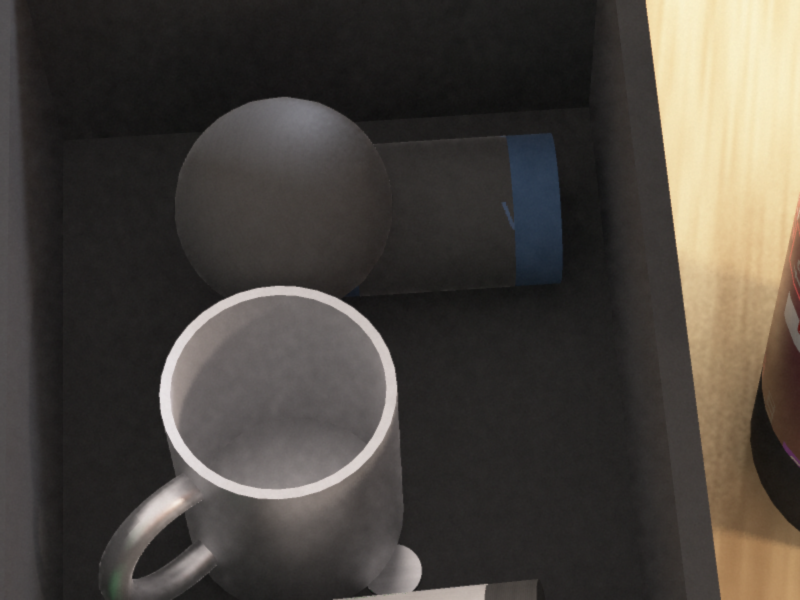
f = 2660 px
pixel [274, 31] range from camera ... 866 millimetres
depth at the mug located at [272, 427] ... 857 millimetres
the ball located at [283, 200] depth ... 781 millimetres
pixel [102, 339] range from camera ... 881 millimetres
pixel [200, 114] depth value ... 908 millimetres
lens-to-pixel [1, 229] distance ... 766 millimetres
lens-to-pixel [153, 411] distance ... 868 millimetres
